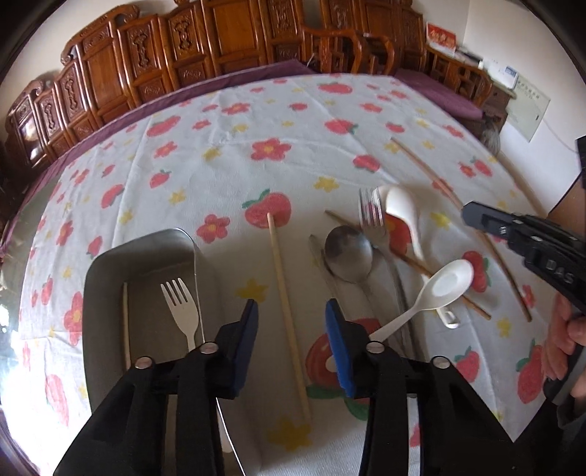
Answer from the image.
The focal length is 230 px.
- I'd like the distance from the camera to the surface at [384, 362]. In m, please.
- 0.069 meters
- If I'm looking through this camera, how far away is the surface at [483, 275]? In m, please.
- 0.184 meters
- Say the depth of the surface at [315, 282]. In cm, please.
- 19.3 centimeters
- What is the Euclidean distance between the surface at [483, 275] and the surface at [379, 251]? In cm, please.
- 13.6 centimeters
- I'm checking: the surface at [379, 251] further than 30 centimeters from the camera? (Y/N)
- N
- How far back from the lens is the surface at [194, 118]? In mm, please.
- 359 millimeters
